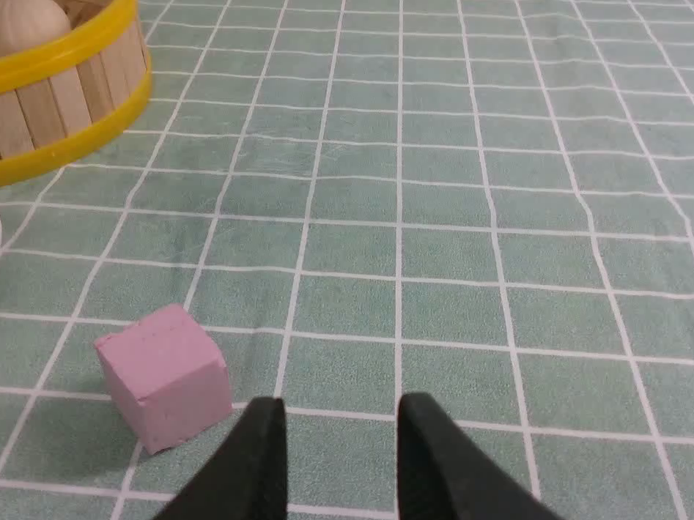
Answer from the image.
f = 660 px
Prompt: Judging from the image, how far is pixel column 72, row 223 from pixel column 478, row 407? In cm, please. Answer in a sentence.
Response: Pixel column 72, row 223 and pixel column 478, row 407 are 23.2 centimeters apart.

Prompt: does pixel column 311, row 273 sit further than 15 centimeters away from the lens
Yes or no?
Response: yes

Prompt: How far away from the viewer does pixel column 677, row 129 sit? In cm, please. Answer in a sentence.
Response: From the viewpoint of this photo, pixel column 677, row 129 is 44.2 centimeters away.

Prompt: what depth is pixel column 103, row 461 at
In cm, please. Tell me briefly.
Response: Pixel column 103, row 461 sits 24.7 centimeters from the camera.

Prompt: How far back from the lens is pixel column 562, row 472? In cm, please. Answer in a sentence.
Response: From the lens, pixel column 562, row 472 is about 25.1 centimeters away.

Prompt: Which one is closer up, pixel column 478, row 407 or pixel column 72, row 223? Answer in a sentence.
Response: For pixel column 478, row 407 versus pixel column 72, row 223, closer to the camera is pixel column 478, row 407.

